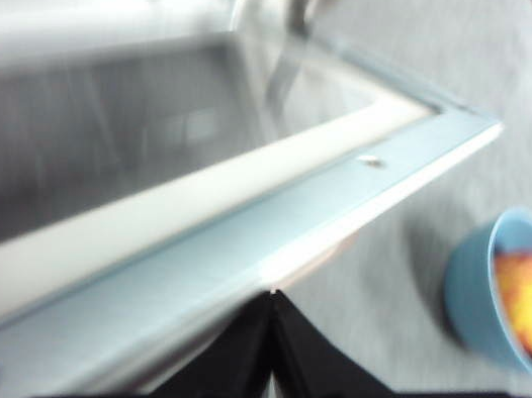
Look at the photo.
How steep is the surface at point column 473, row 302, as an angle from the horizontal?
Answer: Approximately 78°
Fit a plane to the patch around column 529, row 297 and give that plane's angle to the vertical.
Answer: Approximately 55°
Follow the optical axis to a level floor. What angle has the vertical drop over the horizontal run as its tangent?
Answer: Approximately 52°
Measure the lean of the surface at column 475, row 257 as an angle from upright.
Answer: Approximately 11°
